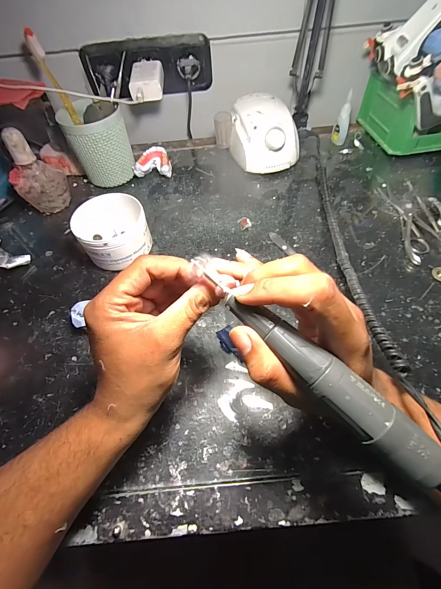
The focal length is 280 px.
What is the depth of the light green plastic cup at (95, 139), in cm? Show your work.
Endpoints: (80, 99), (122, 184)
True size ≈ 16.2 cm
Size in the image = √((122 - 80)² + (184 - 99)²) = 95 px
Distance = focal length · true size / size in the image = 280 · 16.2 / 95 = 47.7 cm
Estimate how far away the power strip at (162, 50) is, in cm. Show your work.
Endpoints: (84, 72), (211, 61)
True size ≈ 22.1 cm
Size in the image = √((211 - 84)² + (72 - 61)²) = 127 px
Distance = focal length · true size / size in the image = 280 · 22.1 / 127 = 48.7 cm
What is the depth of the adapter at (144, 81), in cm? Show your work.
Endpoints: (145, 60), (145, 102)
True size ≈ 7.1 cm
Size in the image = 102 - 60 = 42 px
Distance = focal length · true size / size in the image = 280 · 7.1 / 42 = 47.3 cm
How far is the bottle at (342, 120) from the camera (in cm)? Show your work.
Endpoints: (351, 89), (336, 145)
True size ≈ 10.7 cm
Size in the image = √((351 - 336)² + (145 - 89)²) = 58 px
Distance = focal length · true size / size in the image = 280 · 10.7 / 58 = 51.7 cm
